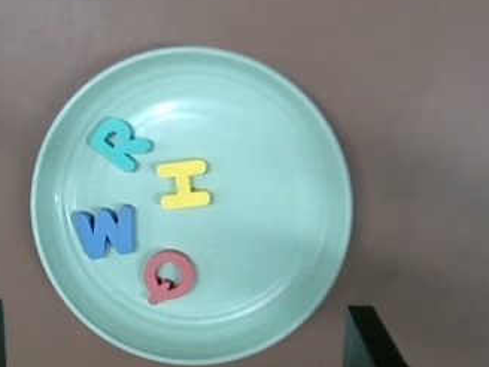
**Question:** How far does the TCP still need to travel forward to reach the level of the mint green plate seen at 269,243 (centimeters)?
**Answer:** 21.1 centimeters

**Question:** From the fingertips, how far forward (along the gripper axis) is the blue letter seen at 99,229 (centimeters)?
**Answer:** 21.2 centimeters

**Question:** left or right for the blue letter seen at 99,229
**Answer:** left

**Question:** Does the end effector have to travel left to line up with the mint green plate? Return a boolean.
**Answer:** false

